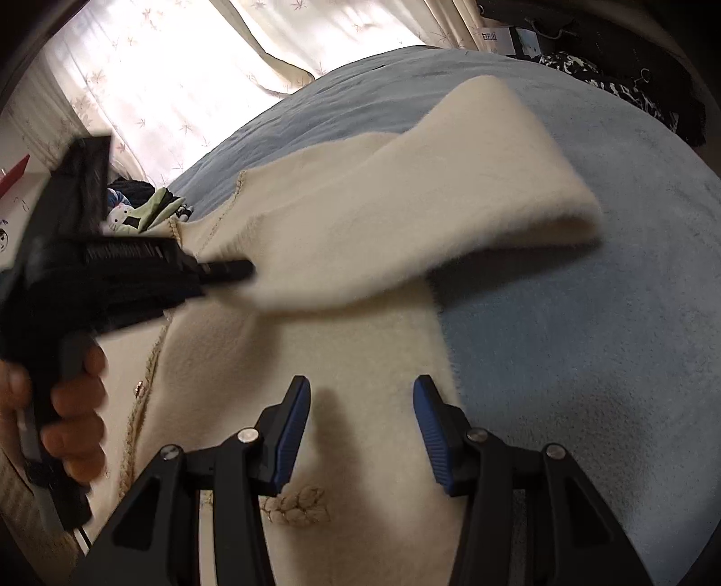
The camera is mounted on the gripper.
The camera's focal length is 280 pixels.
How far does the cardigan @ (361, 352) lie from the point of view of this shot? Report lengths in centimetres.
12.7 centimetres
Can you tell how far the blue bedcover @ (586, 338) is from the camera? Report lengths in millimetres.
85 millimetres
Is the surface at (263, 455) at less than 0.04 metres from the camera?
nope
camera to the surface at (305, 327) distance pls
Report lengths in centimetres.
15.1 centimetres
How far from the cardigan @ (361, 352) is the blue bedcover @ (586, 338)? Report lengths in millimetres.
102 millimetres
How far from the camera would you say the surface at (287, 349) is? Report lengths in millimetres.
148 millimetres
